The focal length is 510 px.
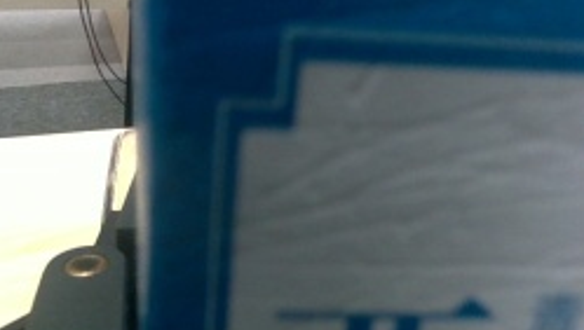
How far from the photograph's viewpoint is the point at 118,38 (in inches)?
58.27

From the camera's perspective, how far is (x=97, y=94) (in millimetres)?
1452

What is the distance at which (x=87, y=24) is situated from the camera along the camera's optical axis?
140.8cm

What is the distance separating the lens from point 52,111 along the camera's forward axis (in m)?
1.35

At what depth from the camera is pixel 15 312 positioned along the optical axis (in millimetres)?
267

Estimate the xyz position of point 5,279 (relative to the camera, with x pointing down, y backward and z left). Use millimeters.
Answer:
(68, -279, 168)

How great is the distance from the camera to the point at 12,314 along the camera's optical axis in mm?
265

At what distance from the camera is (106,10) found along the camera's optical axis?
140.8 centimetres

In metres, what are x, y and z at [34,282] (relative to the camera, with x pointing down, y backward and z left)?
(0.070, -0.283, 0.152)

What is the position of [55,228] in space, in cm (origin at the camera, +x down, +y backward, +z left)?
(4.2, -31.6, 15.5)

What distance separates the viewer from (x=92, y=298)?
0.07m

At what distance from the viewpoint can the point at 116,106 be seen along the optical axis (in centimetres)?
142.3
